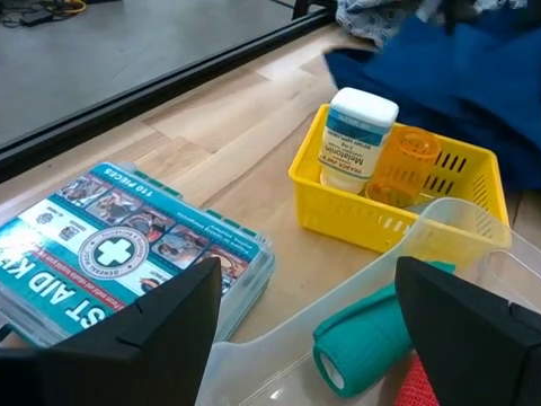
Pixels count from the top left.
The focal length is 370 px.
**How far into the scene is the spot at column 114, row 108, counting from the camera? No need to be exact.**
The spot at column 114, row 108 sits about 35 cm away.

**camera to the spot at column 87, row 46 distance pls
No need to be exact.**
Somewhere near 222 cm.

**Given the spot at column 117, row 37 and the spot at column 205, row 19, return the one closer to the camera.**
It's the spot at column 117, row 37.

**From the camera, how far is the spot at column 16, row 205? No need to be exact.**
27 cm from the camera.

**Looking at this photo, is the spot at column 79, row 87 or the spot at column 321, row 43 farther from where the picture was taken?**
That's the spot at column 79, row 87.

